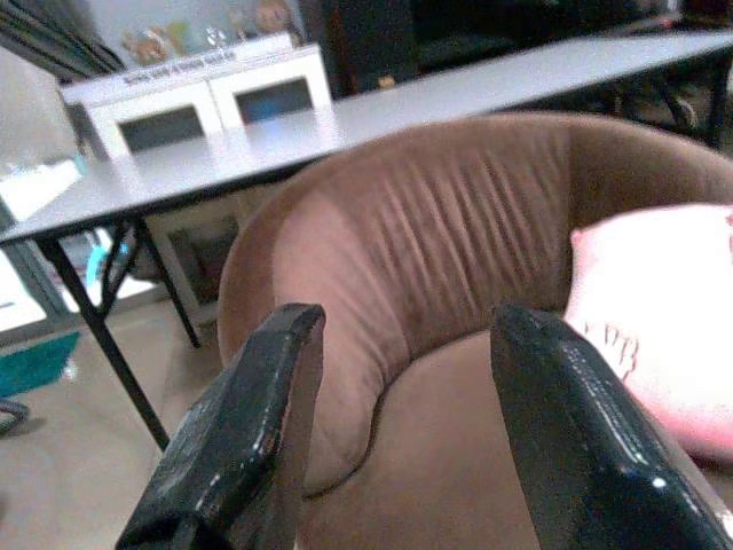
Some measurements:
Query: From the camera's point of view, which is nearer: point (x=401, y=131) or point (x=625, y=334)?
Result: Point (x=625, y=334), I think.
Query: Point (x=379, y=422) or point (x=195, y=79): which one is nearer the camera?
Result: Point (x=379, y=422), I think.
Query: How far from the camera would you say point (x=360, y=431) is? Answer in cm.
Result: Depth: 61.1 cm.
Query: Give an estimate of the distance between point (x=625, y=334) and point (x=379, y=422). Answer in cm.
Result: 34.7 cm or so.
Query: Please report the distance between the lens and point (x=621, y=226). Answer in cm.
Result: Estimated at 68.4 cm.
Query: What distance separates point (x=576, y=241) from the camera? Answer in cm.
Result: It's about 75.8 cm away.
